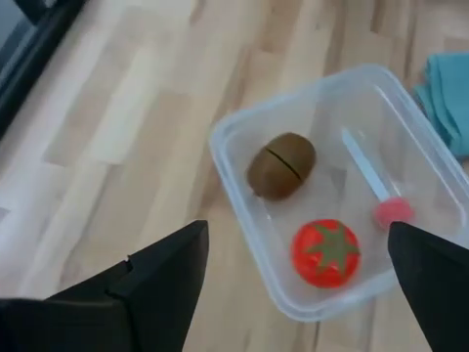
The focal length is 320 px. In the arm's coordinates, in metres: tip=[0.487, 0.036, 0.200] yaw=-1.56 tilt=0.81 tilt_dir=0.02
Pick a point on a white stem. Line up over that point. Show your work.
White stem: at (364, 164)
Going straight down, the gripper lands at: (286, 296)
Gap right in the picture ≈ 0.080 m
Gap up in the picture ≈ 0.121 m
Picture right, in the arm's axes = (cos(yaw), sin(yaw)) = (cos(-1.56), sin(-1.56)) = (0.011, -1.000)
Picture up, in the arm's axes = (-sin(yaw), cos(yaw)) = (1.000, 0.011)
Move = gap right · picture right + gap up · picture up = 0.080 · (0.011, -1.000) + 0.121 · (1.000, 0.011) = (0.122, -0.079) m
Target = tip + move = (0.487, 0.036) + (0.122, -0.079) = (0.609, -0.043) m
Distance to move = √(0.122² + (-0.079)²) = 0.145 m
Already lined up (within 0.02 m)? 0.145 ≥ 0.02, so no
